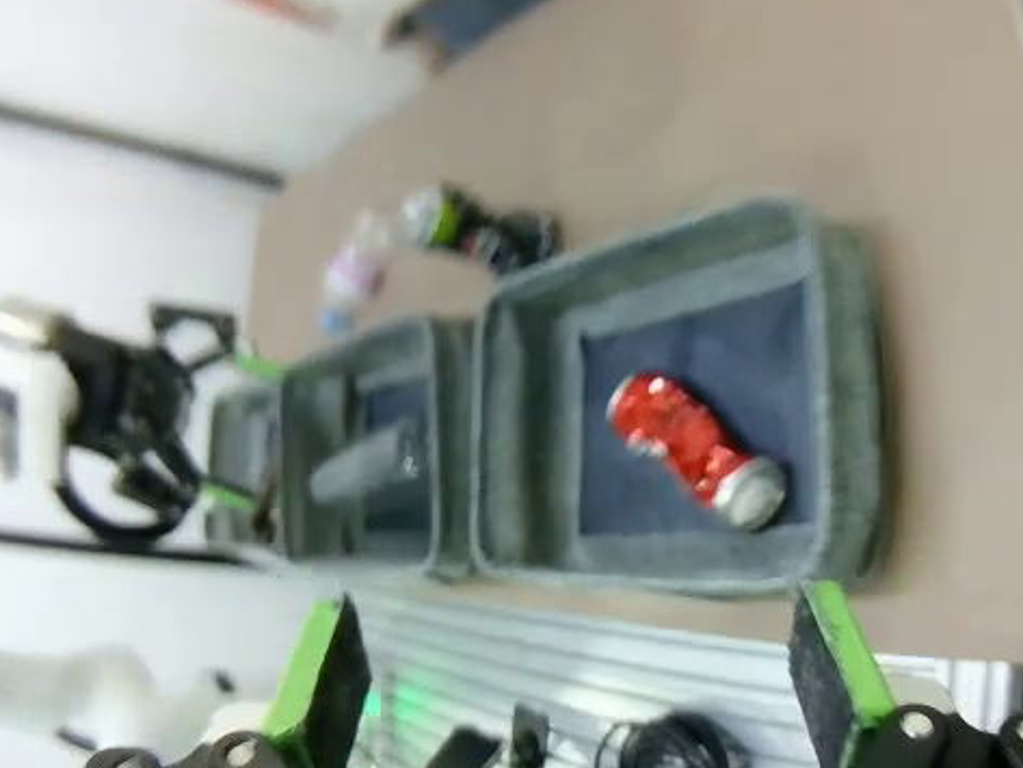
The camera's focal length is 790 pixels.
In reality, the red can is 4.3 cm wide.
